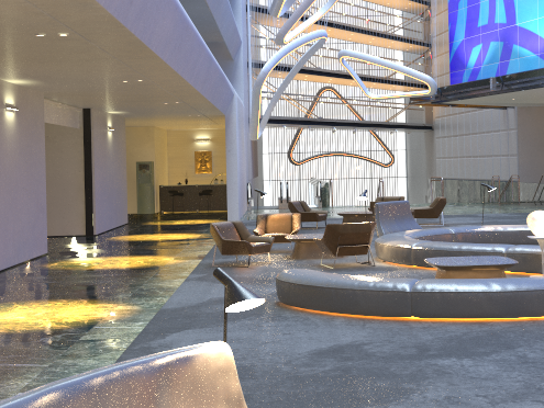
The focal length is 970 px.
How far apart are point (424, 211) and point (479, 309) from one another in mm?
16083

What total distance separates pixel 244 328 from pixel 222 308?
155 centimetres

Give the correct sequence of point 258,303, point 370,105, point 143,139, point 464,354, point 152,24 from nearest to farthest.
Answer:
point 258,303 → point 464,354 → point 152,24 → point 143,139 → point 370,105

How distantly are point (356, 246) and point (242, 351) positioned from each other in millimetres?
7365

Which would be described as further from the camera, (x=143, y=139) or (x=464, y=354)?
(x=143, y=139)

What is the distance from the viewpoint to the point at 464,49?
39.7 meters

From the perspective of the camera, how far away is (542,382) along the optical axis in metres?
7.62

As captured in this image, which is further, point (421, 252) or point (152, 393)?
point (421, 252)

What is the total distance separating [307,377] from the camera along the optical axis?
317 inches

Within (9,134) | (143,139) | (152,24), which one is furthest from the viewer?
(143,139)

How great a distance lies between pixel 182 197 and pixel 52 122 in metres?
15.9

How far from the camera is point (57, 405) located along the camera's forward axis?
3490mm

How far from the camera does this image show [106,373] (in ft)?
12.3

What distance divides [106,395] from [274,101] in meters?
32.9

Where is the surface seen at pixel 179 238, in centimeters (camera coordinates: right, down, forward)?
(-230, 86, 2447)

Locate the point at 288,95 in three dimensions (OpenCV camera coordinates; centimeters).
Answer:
(80, -521, 4664)

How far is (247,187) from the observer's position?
3920 centimetres

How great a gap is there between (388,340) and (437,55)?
50.4m

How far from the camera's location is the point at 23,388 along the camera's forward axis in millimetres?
8049

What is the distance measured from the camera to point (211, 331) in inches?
411

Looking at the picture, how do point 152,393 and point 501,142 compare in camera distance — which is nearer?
point 152,393

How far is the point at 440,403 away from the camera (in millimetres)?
7081

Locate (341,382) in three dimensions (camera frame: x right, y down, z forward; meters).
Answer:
(0.56, 1.43, 7.86)
